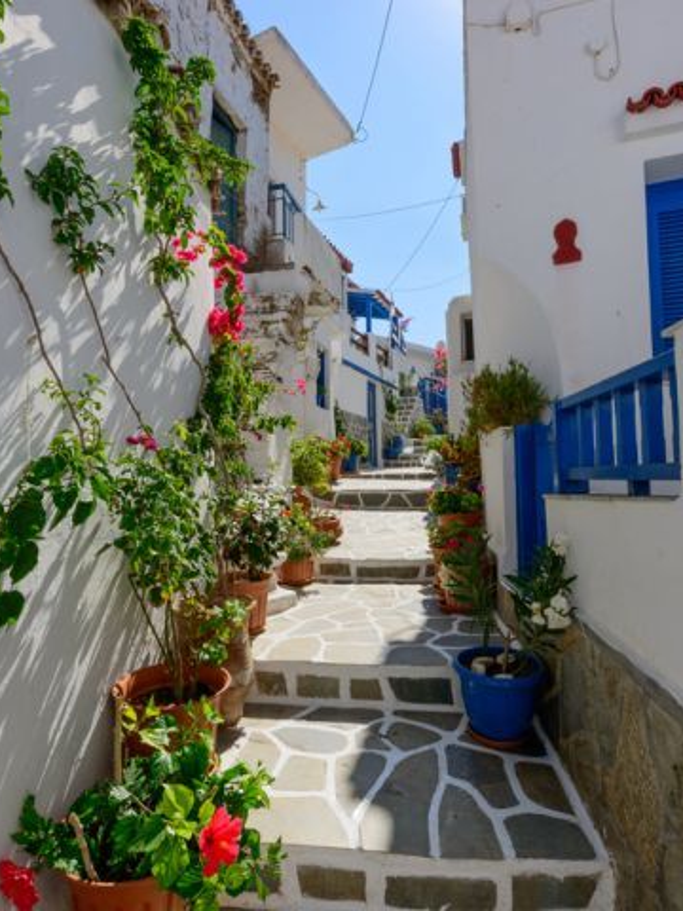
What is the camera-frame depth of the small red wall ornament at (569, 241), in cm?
434.4
